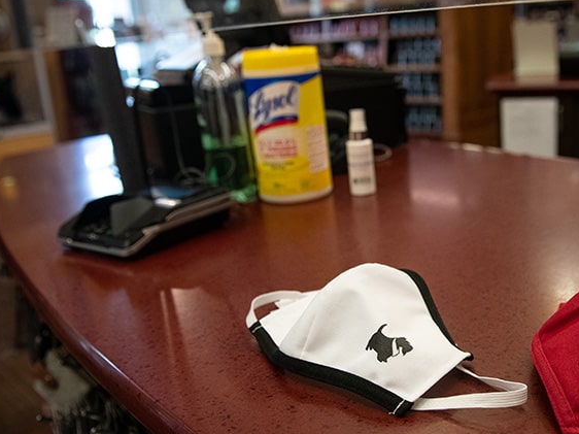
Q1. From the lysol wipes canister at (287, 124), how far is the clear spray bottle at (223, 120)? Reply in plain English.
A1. My estimate is 14.3 centimeters.

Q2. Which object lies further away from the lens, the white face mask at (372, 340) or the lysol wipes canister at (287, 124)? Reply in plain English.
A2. The lysol wipes canister.

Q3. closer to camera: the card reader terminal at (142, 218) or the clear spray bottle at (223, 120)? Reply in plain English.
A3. Pretty sure it's the card reader terminal.

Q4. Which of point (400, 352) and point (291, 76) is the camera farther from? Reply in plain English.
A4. It would be point (291, 76).

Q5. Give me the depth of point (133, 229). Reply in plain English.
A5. That's 96.6 centimeters.

